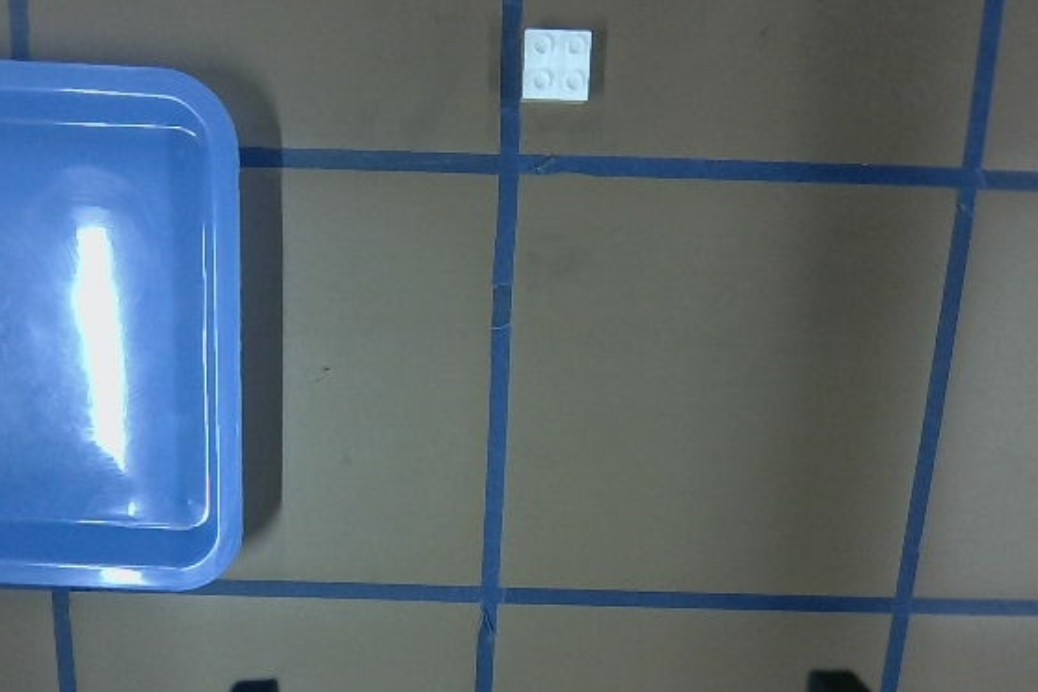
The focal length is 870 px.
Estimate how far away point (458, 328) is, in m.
0.459
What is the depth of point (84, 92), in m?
0.402
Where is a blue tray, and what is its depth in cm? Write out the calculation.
Position in the image: (58, 198)
Opposite edges: (58, 66), (58, 585)
Apparent span = 585 - 66 = 519 px
Actual span ≈ 26.3 cm
Distance from the camera = focal length * actual span / apparent span = 870 * 26.3 / 519 = 44.1 cm
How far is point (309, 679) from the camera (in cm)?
50.6
